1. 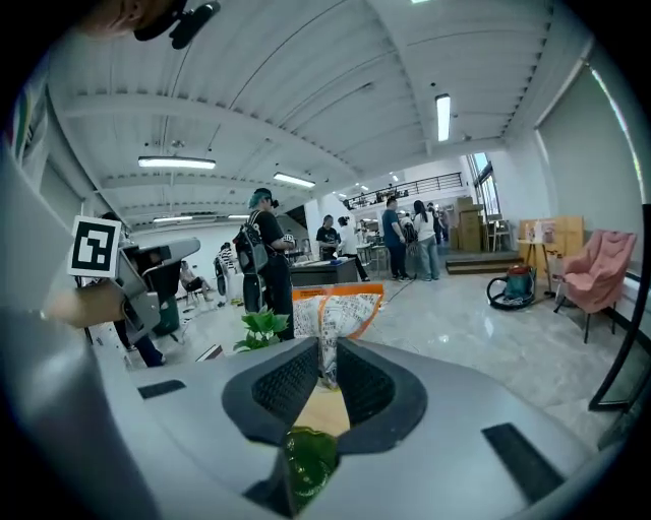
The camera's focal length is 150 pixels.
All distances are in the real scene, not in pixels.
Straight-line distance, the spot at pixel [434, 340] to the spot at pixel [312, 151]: 3.34 m.
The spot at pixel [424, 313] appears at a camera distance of 1.63 m.
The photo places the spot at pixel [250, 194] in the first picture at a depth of 4.11 m.
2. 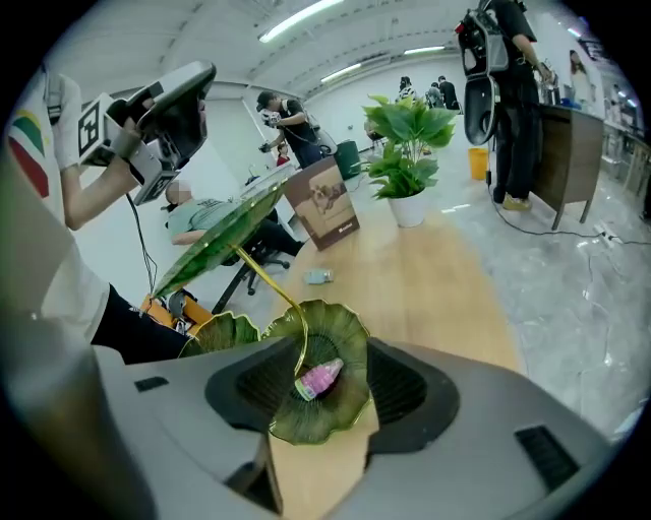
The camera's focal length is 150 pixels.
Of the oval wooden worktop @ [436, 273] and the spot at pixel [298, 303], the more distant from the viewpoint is the spot at pixel [298, 303].
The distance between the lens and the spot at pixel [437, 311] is 0.22 m.
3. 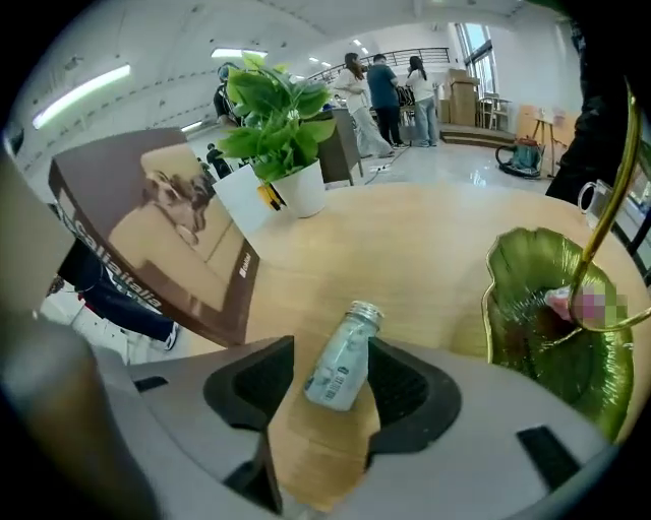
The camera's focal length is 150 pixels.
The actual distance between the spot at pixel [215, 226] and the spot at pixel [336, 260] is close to 0.17 m.
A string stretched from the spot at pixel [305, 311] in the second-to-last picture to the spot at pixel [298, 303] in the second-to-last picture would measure 0.08 m.
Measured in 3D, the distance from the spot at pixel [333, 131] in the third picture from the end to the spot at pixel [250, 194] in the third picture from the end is 3.12 m.
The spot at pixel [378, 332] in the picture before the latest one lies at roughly 0.25 m from the camera.
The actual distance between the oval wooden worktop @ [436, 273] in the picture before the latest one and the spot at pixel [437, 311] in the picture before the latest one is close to 0.08 m.
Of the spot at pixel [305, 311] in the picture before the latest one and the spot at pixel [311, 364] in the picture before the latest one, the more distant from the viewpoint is the spot at pixel [305, 311] in the picture before the latest one.
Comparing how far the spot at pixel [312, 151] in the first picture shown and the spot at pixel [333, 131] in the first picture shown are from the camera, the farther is the spot at pixel [312, 151] in the first picture shown.
